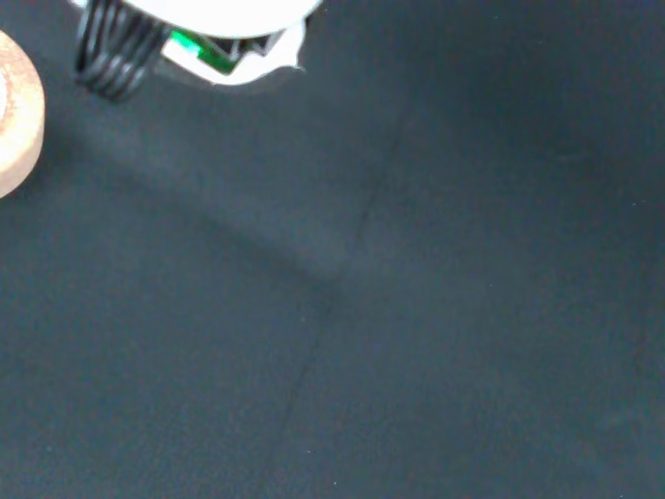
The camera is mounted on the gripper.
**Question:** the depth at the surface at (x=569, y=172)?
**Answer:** 432 mm

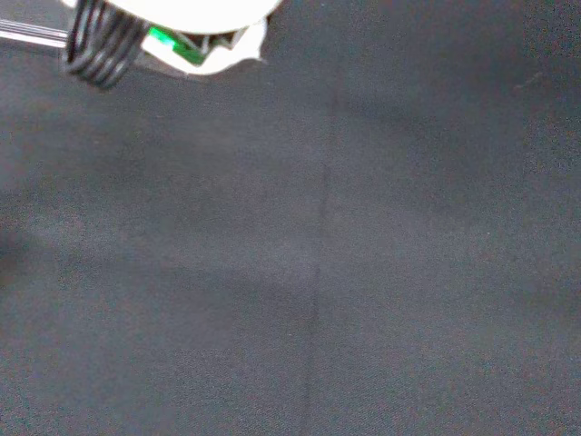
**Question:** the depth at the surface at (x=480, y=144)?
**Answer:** 334 mm

